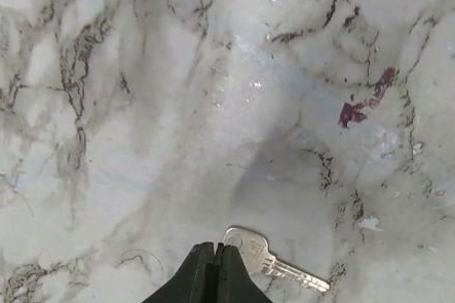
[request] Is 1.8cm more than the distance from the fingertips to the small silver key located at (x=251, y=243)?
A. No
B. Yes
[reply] A
